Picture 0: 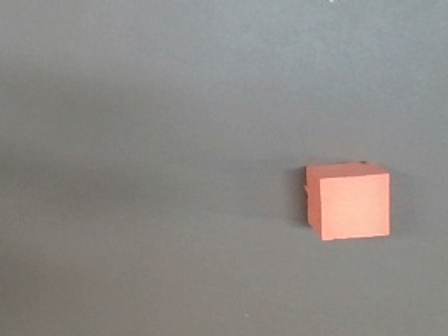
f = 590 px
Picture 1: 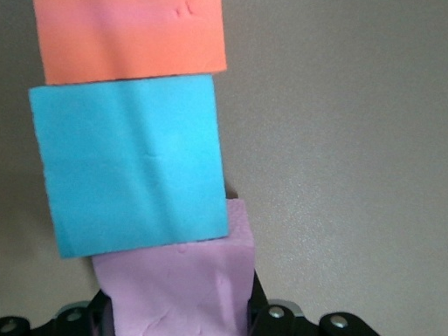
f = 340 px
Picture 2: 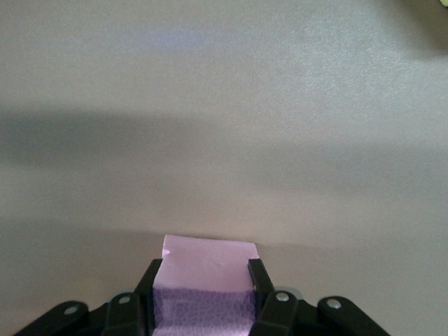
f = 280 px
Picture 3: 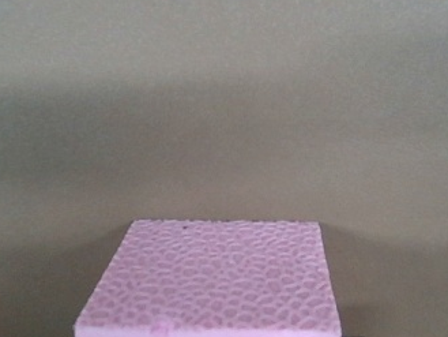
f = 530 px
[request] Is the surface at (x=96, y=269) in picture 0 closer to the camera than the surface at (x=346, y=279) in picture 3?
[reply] No.
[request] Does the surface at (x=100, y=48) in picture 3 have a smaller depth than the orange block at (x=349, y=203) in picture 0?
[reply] Yes.
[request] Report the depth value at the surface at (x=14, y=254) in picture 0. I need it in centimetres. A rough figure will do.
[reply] 60
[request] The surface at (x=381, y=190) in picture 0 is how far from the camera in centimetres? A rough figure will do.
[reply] 54
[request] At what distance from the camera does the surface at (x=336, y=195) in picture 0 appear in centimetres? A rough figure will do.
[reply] 54
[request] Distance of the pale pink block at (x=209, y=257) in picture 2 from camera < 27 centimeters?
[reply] Yes.
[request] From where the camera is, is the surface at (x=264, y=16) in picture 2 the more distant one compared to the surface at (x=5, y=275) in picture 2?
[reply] No.
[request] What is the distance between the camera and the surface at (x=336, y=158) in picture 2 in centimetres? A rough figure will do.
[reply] 17
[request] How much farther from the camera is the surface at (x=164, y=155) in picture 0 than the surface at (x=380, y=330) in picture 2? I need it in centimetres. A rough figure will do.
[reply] 49
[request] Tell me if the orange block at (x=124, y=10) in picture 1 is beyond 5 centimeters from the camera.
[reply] Yes.
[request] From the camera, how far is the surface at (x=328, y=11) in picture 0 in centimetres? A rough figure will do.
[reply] 56
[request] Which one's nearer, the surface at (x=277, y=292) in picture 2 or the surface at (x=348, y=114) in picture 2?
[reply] surface at (x=277, y=292) in picture 2
